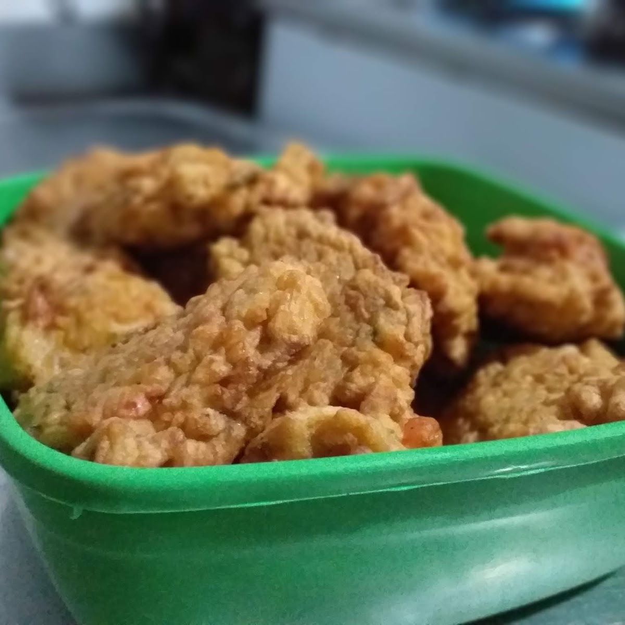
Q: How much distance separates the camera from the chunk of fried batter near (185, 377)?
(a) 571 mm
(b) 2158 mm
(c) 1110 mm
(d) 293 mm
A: (d)
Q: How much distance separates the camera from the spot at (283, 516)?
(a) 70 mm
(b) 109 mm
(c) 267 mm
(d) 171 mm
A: (c)
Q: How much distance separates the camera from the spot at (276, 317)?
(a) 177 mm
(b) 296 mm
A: (b)
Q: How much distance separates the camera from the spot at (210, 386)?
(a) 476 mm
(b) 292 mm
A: (b)
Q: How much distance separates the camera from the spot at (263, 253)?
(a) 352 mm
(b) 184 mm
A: (a)
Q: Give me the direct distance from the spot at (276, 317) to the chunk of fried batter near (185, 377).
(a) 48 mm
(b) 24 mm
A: (b)
